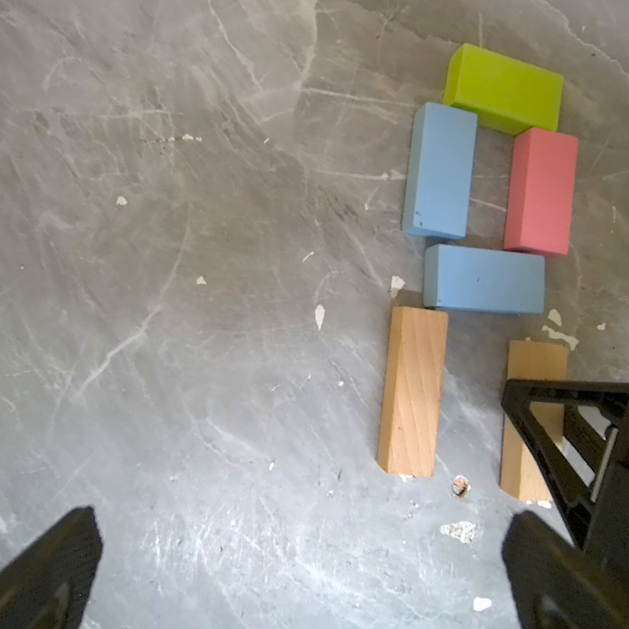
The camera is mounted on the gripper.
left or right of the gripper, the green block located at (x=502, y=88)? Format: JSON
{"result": "right"}
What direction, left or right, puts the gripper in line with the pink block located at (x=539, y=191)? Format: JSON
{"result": "right"}
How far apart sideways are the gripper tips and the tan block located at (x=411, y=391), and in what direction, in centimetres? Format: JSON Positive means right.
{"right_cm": 5.7}
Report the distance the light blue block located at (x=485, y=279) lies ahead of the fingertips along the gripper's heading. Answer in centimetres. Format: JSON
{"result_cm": 13.1}
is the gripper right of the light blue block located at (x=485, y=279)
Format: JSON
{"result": false}
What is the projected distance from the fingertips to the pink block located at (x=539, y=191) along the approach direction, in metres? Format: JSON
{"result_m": 0.157}
